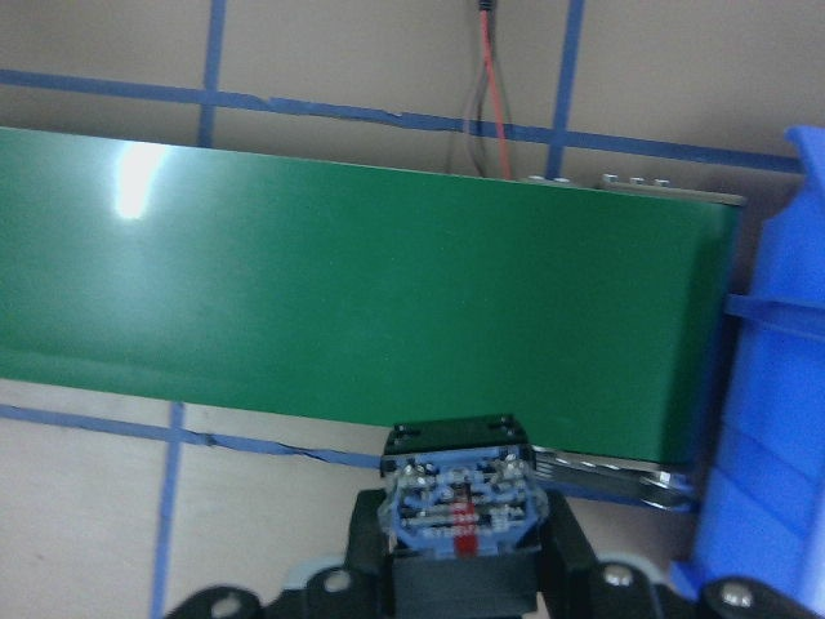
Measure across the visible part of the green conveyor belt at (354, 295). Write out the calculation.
Real size ≈ 14.4 cm
Opposite edges: (340, 419), (369, 168)
Size in the image = sqrt((369 - 340)^2 + (419 - 168)^2) = 253 px
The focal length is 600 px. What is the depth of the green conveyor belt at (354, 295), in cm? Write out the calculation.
Depth = focal length * real size / size in the image = 600 * 14.4 / 253 = 34.2 cm
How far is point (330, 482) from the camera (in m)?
0.429
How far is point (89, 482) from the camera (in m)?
0.439
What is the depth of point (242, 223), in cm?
34.3
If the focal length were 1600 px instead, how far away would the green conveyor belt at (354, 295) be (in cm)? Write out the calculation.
Depth = focal length * real size / size in the image = 1600 * 14.4 / 253 = 91.1 cm
